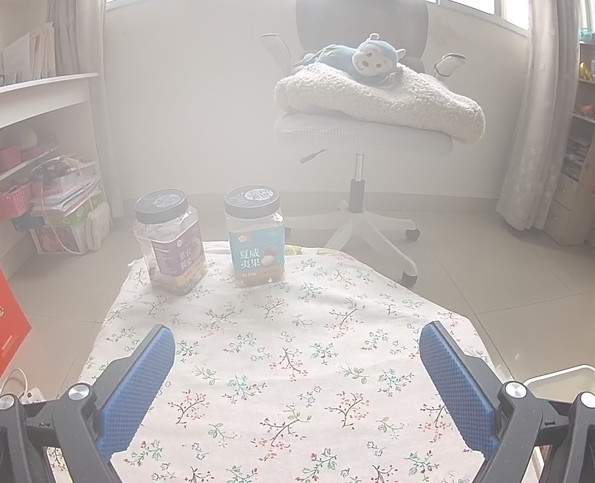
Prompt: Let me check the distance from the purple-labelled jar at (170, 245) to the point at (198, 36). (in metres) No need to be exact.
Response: About 1.07 m.

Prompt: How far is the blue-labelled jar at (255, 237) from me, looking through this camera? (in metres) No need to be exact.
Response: About 0.49 m.

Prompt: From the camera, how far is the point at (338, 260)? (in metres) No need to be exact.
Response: About 0.61 m.

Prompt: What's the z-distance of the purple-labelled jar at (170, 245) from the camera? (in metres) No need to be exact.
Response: About 0.46 m.

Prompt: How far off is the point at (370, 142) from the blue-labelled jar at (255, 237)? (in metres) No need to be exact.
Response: About 0.39 m.

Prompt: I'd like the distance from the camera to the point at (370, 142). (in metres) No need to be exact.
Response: About 0.69 m.

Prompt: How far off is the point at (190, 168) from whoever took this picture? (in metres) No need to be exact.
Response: About 1.33 m.

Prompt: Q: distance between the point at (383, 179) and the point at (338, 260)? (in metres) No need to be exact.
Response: About 0.94 m.

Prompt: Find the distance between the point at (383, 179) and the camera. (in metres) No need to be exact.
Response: About 1.42 m.

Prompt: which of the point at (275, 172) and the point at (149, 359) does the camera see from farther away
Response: The point at (275, 172).

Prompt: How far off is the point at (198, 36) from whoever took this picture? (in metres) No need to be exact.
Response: About 1.03 m.

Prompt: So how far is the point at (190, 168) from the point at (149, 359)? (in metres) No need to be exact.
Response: About 1.37 m.

